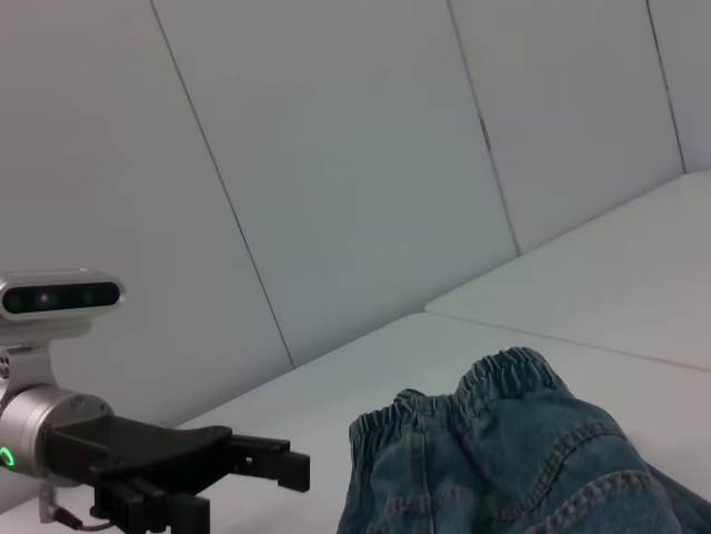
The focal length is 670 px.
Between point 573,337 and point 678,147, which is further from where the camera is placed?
point 678,147

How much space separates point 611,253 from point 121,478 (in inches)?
28.01

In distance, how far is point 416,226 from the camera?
3.158 ft

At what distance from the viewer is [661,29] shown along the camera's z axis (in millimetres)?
1046

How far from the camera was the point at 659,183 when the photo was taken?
3.682ft

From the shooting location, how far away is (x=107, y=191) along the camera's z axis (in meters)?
0.79

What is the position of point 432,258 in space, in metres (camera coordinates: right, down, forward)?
(0.103, -0.015, 0.980)

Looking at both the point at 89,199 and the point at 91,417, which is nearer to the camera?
the point at 91,417

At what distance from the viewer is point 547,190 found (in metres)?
1.04

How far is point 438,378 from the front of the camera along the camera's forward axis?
2.314 feet

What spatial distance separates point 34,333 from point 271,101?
19.11 inches

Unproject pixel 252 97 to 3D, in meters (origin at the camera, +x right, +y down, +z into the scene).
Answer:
(-0.137, -0.215, 0.849)

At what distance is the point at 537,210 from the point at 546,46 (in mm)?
243

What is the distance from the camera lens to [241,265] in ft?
2.85

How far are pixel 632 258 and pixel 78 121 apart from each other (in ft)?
2.24

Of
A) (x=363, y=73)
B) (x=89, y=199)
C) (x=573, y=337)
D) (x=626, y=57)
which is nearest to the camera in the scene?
(x=573, y=337)

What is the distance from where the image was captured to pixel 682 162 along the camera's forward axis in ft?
3.70
